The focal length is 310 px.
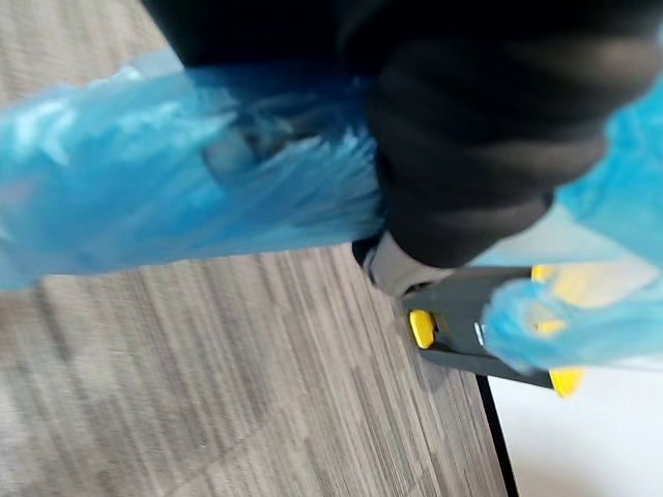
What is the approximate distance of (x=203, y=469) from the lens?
55.3cm

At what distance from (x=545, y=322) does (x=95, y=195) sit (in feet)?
0.467

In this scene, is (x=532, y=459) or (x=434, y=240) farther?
(x=532, y=459)

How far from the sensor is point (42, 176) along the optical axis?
0.075 meters

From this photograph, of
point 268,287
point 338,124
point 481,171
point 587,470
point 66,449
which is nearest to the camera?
point 481,171

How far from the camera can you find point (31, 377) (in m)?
0.416

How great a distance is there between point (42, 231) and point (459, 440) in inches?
54.23

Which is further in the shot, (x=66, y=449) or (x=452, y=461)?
(x=452, y=461)

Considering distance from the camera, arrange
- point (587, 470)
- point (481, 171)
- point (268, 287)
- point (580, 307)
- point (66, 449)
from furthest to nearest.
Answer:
point (587, 470) → point (268, 287) → point (66, 449) → point (580, 307) → point (481, 171)

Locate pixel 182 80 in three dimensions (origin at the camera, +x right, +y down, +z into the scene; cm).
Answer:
(-3.7, -4.1, 7.3)

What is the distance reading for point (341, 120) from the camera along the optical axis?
0.238 ft

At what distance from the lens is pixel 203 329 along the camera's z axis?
0.578 metres

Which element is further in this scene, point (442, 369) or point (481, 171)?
point (442, 369)

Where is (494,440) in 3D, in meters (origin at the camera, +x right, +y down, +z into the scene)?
(0.608, 0.720, 1.228)

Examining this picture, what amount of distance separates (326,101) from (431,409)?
3.836ft

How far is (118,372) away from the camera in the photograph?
48.3cm

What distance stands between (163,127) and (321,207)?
45 mm

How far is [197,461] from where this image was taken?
21.54 inches

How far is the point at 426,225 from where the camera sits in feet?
0.230

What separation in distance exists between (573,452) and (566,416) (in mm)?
138

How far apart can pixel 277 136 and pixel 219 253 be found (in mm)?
53

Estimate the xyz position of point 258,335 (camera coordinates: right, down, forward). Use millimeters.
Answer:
(-172, 164, 654)

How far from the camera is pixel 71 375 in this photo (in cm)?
44.6
